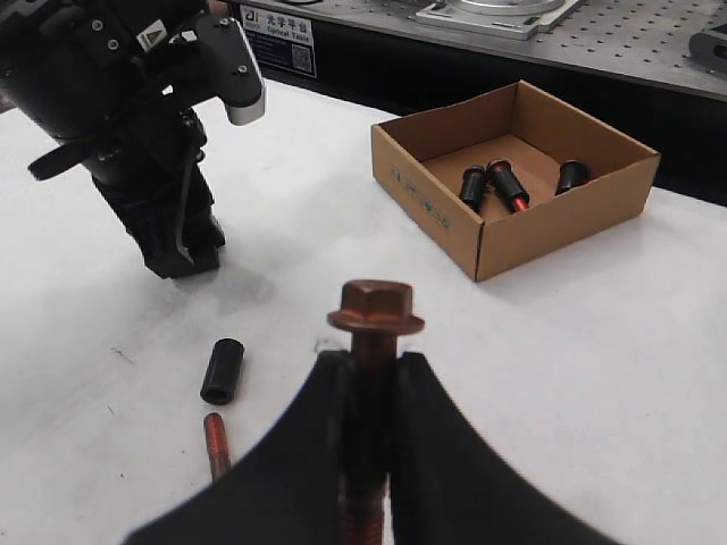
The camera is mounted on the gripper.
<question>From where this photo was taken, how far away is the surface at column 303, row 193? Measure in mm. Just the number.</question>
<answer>454</answer>
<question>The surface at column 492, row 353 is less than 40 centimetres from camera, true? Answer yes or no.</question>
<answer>yes</answer>
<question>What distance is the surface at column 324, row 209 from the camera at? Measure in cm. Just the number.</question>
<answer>43.5</answer>
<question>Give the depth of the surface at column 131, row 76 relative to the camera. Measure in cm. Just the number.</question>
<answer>28.8</answer>
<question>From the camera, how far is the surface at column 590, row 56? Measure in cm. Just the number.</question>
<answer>48.8</answer>
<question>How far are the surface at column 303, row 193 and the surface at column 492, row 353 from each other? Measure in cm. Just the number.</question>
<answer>21.2</answer>
